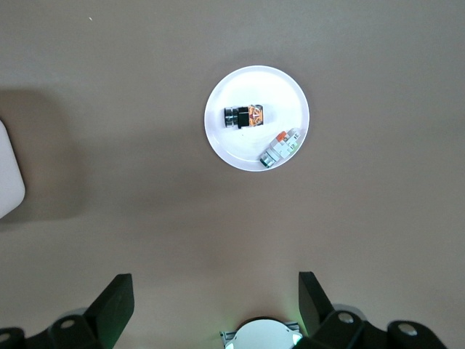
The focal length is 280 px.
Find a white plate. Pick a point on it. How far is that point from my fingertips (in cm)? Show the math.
Where the fingertips would meet: pixel (215, 278), depth ≈ 16.4 cm
White plate: pixel (262, 85), depth ≈ 48.9 cm
Ahead = object depth - fingertip depth = 48.9 - 16.4 = 32.5 cm
Right of the fingertips ≈ 6.0 cm
Down from the fingertips ≈ -21.7 cm
Total distance = √(ahead² + right² + down²) = √(32.5² + 6.0² + (-21.7)²) = 39.5 cm
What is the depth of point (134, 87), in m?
0.49
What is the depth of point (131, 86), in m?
0.49
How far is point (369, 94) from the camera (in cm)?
49.7
